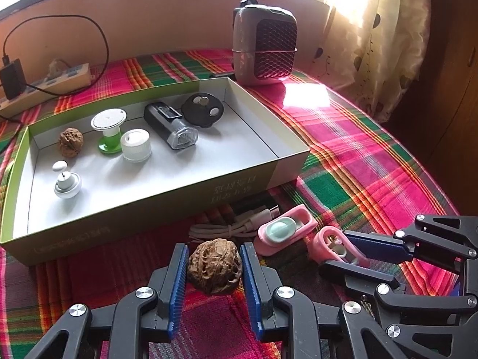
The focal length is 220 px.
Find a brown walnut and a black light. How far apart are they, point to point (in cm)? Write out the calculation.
Brown walnut: pixel (215, 266), depth ~ 9.9 cm
Black light: pixel (171, 127), depth ~ 19.4 cm
Gap in the image plane ~ 10.0 cm
Depth gap = 19.4 - 9.9 = 9.5 cm
Straight-line distance = sqrt(gap in the image plane**2 + depth gap**2) = sqrt(10.0**2 + 9.5**2) = 13.8 cm
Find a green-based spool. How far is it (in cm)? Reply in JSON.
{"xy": [108, 127], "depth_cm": 17.1}
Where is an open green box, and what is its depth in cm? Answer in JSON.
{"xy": [148, 211], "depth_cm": 13.4}
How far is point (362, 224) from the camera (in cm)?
16.6
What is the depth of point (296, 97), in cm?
31.6
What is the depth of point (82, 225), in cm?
11.6
